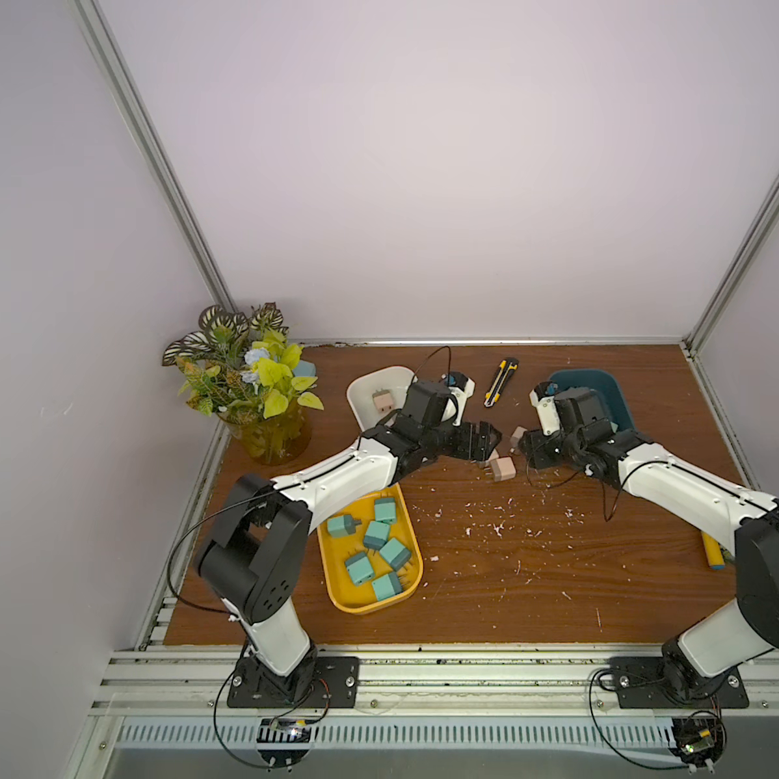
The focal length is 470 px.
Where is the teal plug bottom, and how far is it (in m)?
(395, 554), 0.853 m
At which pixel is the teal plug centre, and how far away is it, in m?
(376, 534), 0.887 m
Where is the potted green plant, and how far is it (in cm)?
(246, 370), 84.8 cm
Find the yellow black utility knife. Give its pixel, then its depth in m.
(506, 367), 1.161 m
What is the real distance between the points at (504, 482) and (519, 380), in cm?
28.1
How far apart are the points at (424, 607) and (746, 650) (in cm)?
48.5
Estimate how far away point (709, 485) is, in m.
0.532
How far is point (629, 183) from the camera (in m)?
1.008
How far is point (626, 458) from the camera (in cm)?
61.9
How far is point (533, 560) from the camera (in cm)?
87.8
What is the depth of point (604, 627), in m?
0.802
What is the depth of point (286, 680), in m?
0.634
